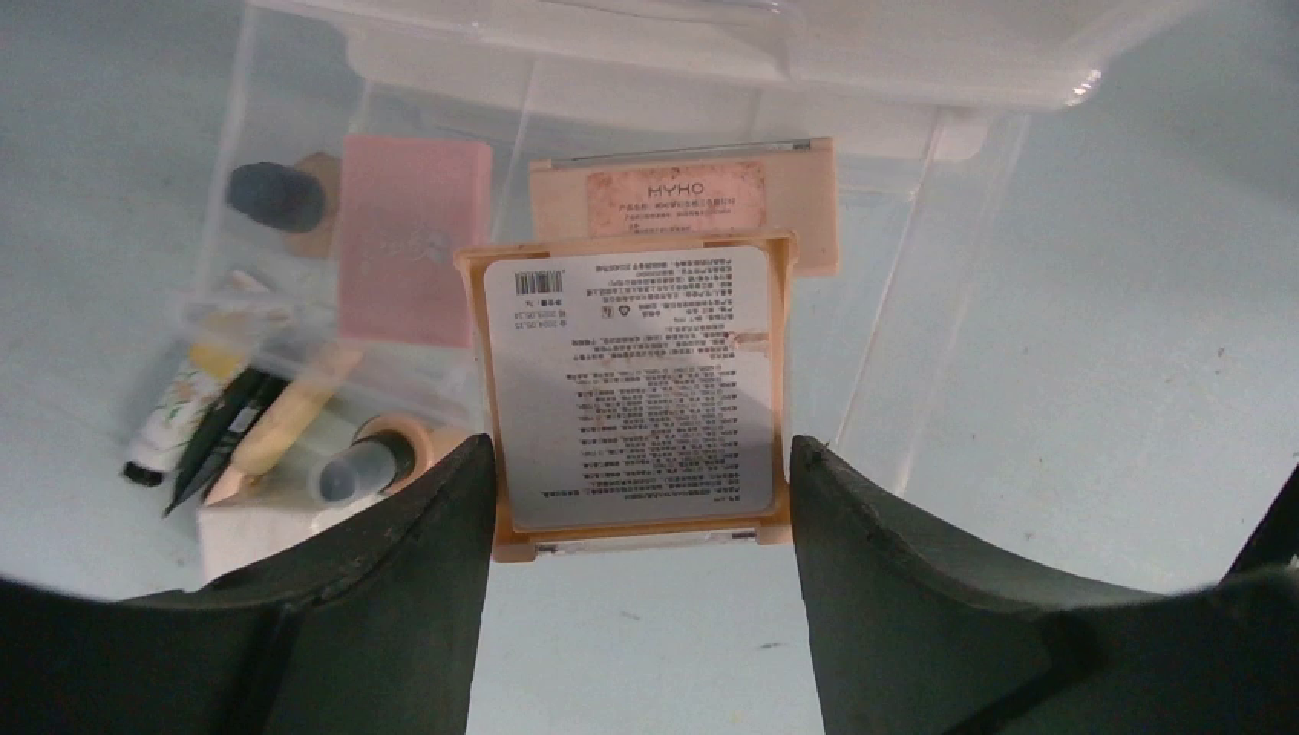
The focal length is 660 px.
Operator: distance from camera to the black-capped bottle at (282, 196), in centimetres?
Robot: The camera is 23.5 centimetres from the black-capped bottle at (282, 196).
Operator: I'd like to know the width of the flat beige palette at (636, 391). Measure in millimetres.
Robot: About 64 millimetres across.
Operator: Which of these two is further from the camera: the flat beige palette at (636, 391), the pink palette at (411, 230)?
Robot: The pink palette, it's more distant.
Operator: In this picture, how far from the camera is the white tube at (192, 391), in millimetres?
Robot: 315 millimetres.
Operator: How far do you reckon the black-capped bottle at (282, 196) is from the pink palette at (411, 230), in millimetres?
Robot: 49 millimetres
